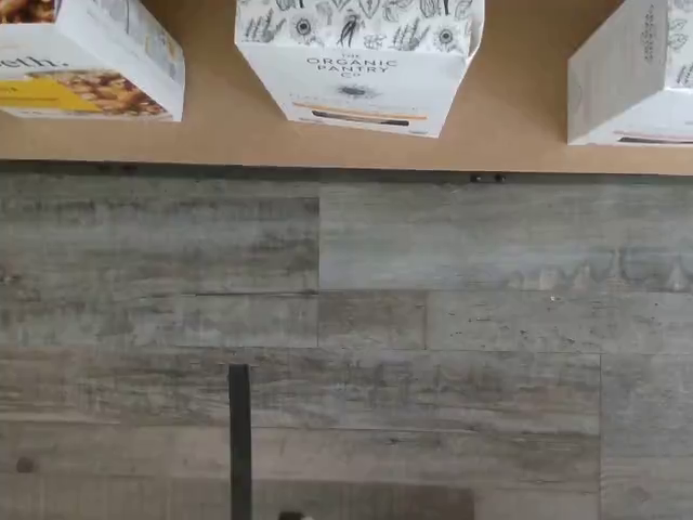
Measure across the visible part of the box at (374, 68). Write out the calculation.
Actual size ≈ 12.1 cm
Edges: (253, 68), (467, 68)
Size in the image = 467 - 253 = 214 px
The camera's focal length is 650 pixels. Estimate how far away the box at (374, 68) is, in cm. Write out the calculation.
Distance = focal length * actual size / size in the image = 650 * 12.1 / 214 = 36.8 cm
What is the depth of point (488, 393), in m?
0.58
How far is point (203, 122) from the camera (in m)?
0.52
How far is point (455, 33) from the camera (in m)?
0.32
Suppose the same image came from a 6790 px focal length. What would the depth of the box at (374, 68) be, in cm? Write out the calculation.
Distance = focal length * actual size / size in the image = 6790 * 12.1 / 214 = 383.9 cm
